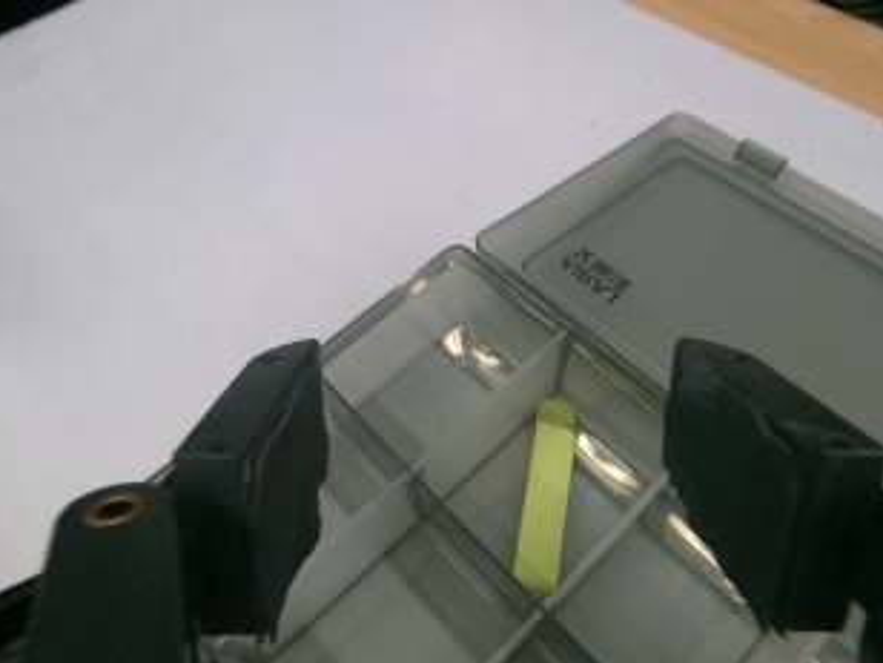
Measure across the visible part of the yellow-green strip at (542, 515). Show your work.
Real span ≈ 6.4 cm
Endpoints: (533, 592), (558, 396)
Span in pixels = √((558 − 533)² + (592 − 396)²) = 198 px
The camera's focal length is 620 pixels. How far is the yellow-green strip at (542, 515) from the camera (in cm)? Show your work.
Distance = focal length × real span ÷ span in pixels = 620 × 6.4 ÷ 198 = 20.0 cm
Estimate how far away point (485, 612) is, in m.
0.186
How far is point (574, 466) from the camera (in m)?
0.206
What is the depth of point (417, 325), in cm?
21.6
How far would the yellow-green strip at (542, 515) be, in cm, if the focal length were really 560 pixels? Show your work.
Distance = focal length × real span ÷ span in pixels = 560 × 6.4 ÷ 198 = 18.1 cm
